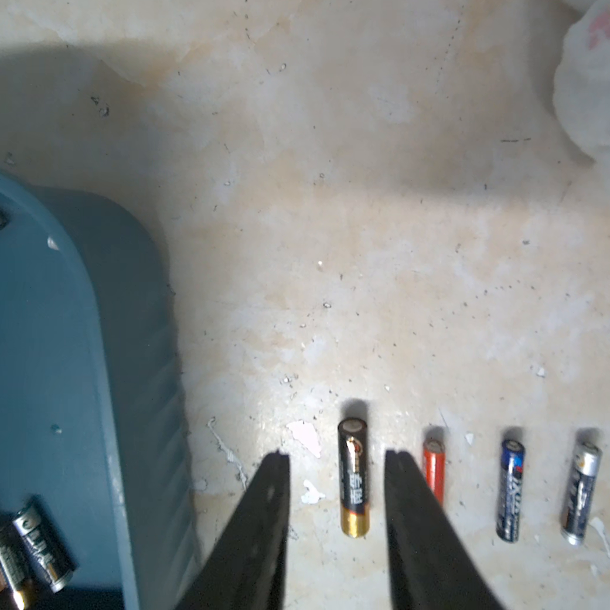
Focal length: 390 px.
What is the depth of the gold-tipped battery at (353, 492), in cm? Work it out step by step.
Actual span ≈ 5.2 cm
Opposite edges: (352, 418), (354, 536)
Apparent span = √((354 − 352)² + (536 − 418)²) = 118 px
Distance from the camera = focal length × actual span / apparent span = 390 × 5.2 / 118 = 17.2 cm
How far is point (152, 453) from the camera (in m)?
0.155
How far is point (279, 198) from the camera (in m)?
0.180
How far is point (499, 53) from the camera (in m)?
0.164
